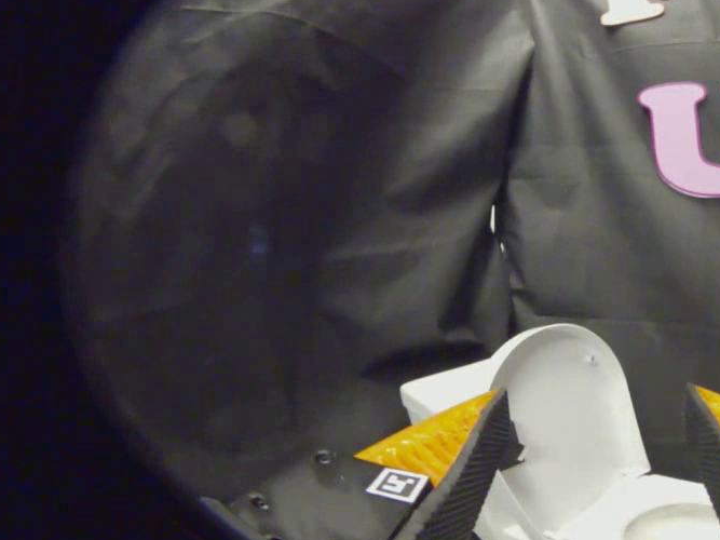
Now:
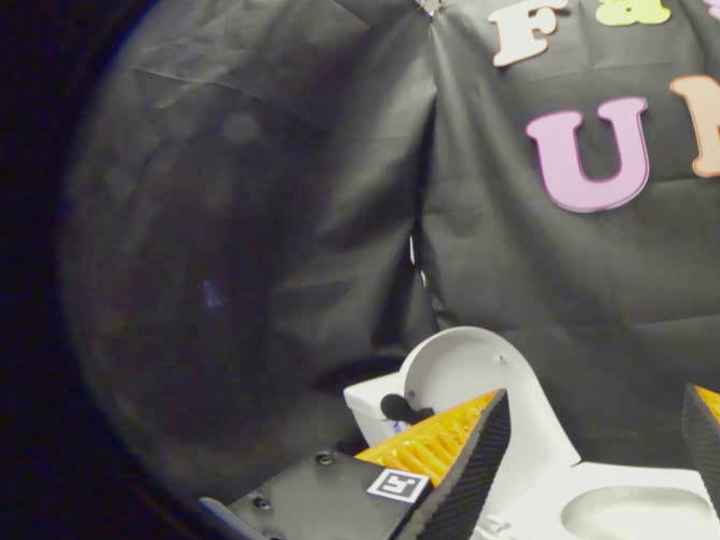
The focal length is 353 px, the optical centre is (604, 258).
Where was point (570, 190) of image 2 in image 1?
[685, 170]
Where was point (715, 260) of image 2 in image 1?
out of view
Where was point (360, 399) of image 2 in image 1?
[415, 398]
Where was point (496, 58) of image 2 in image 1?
[603, 18]
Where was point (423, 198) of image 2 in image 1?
[512, 160]
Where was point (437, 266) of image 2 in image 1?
[520, 238]
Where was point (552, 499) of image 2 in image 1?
[616, 515]
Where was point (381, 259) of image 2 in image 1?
[458, 228]
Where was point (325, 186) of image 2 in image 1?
[398, 139]
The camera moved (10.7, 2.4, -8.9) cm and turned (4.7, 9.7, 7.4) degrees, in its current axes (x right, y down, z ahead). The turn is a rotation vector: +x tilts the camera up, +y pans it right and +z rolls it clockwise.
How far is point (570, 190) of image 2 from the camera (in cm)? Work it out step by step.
Same point in image 1: (685, 170)
Lens distortion: too large to triangulate
Depth by eye ≈ 83.2 cm
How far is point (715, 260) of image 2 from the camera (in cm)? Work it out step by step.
Same point in image 1: out of view, so can't triangulate
Depth by eye ≈ 78.7 cm
